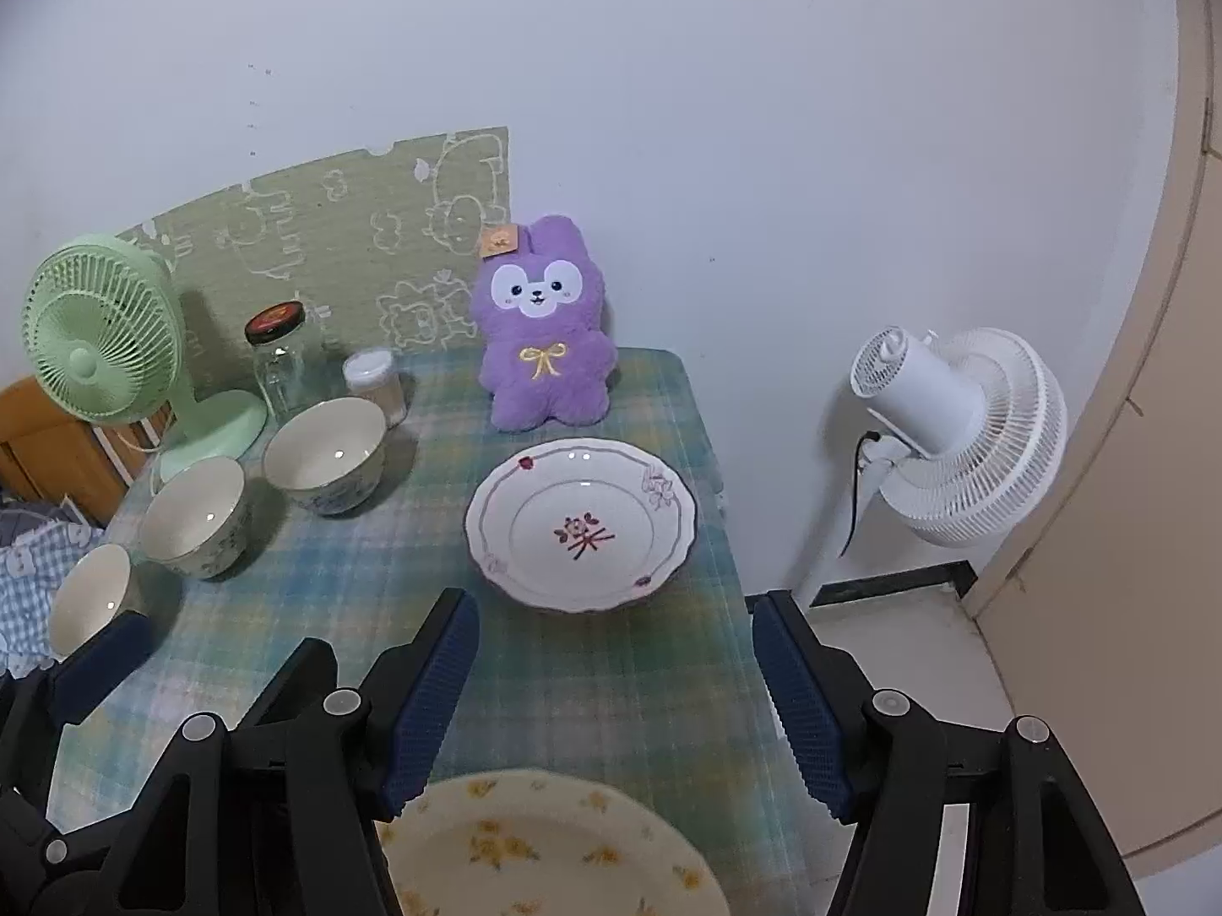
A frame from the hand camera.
Across, is the purple plush toy @ x=550, y=360 bigger than 0.06 m? True or false?
Answer: true
Which of these two is further from the camera: the purple plush toy @ x=550, y=360, the plate @ x=578, y=525? Reply in plain English.
Answer: Out of the purple plush toy @ x=550, y=360 and the plate @ x=578, y=525, the one further from the camera is the purple plush toy.
How much distance lies between the plate @ x=578, y=525 and the white fan @ x=972, y=407, point to point (m)? Reply in plain English.
Answer: Between the plate @ x=578, y=525 and the white fan @ x=972, y=407, the distance is 0.461 m.
what is distance of the white fan @ x=972, y=407 to the camera
Measure in m. Reply in plain English.
Answer: Relative to the camera, the white fan @ x=972, y=407 sits at a depth of 0.494 m.
